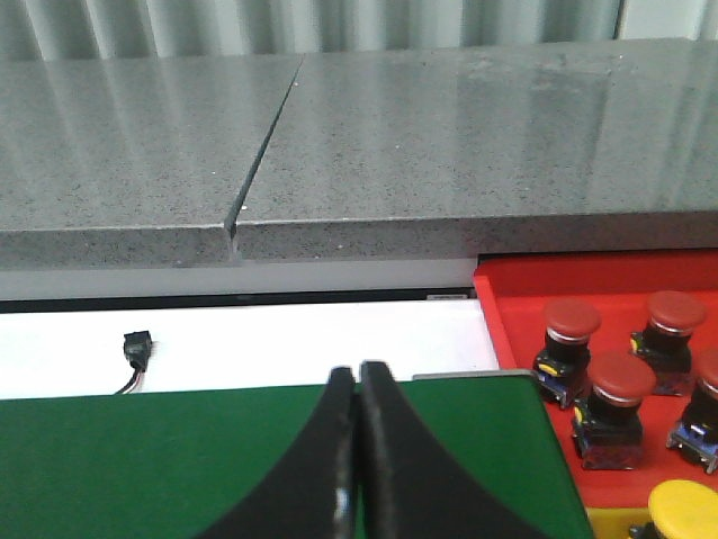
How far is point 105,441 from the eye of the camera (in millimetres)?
324

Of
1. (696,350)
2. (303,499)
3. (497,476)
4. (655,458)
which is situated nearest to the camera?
(303,499)

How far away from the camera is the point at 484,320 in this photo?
0.46 meters

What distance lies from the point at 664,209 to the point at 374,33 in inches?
24.81

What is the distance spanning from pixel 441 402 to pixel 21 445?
0.25 metres

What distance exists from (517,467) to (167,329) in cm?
34.4

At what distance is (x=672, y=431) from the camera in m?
0.37

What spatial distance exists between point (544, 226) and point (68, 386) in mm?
420

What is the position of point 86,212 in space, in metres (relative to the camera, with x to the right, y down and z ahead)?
(-0.249, -0.052, 0.507)

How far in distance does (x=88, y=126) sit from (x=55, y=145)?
0.208 feet

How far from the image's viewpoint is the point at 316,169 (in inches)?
22.36

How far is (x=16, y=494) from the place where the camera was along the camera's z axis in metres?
0.30

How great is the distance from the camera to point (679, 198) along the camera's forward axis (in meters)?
0.48

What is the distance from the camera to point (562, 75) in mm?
799

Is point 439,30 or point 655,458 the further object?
point 439,30

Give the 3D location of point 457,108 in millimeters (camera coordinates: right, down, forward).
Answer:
(126, -205, 705)

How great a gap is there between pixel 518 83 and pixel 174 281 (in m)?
0.55

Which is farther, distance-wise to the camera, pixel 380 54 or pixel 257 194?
pixel 380 54

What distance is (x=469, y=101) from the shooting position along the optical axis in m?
0.72

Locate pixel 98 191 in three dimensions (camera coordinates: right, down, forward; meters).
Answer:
(-0.255, -0.076, 0.542)

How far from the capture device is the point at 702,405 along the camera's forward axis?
0.35m

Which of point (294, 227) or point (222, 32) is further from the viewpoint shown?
point (222, 32)

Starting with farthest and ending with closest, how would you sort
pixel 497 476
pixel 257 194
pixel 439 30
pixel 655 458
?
pixel 439 30 → pixel 257 194 → pixel 655 458 → pixel 497 476
